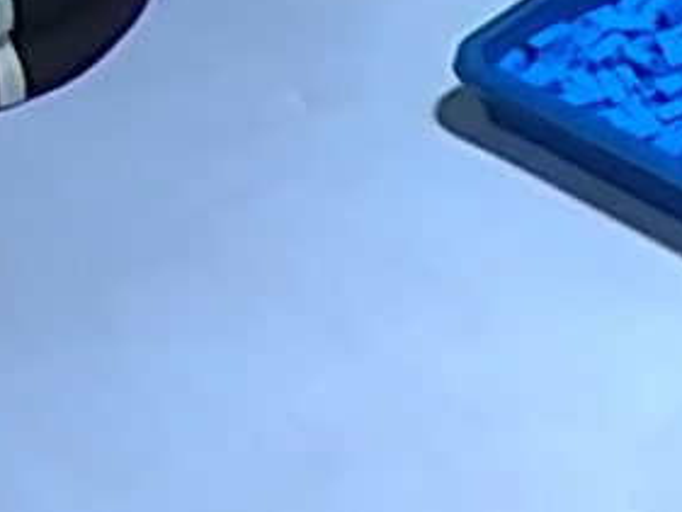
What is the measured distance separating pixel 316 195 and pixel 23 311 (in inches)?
5.52

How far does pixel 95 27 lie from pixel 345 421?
24.3cm

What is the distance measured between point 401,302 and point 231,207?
91mm

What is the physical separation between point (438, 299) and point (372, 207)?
0.07m

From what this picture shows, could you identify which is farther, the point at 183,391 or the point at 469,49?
the point at 469,49

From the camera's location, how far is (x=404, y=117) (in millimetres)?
760

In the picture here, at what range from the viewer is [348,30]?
2.774 ft

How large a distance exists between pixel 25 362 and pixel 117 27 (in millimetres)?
188

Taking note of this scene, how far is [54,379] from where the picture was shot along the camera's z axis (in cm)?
64.1

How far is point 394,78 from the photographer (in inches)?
31.21

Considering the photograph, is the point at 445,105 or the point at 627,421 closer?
the point at 627,421

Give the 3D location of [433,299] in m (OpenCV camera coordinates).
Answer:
(0.038, 0.018, 0.668)

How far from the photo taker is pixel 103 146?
2.402ft

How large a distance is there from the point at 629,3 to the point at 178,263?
261 millimetres

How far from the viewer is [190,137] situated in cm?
73.0

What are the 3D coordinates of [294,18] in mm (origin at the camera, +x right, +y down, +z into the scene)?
(-24, -125, 846)

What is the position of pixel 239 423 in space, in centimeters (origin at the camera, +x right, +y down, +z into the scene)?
(-3.9, 6.4, 61.7)

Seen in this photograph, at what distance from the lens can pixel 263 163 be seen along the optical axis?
0.72 meters

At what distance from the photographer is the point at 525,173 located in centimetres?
71.7

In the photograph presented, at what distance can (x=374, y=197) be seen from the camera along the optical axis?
28.34 inches

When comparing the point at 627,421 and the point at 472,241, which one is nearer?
the point at 627,421
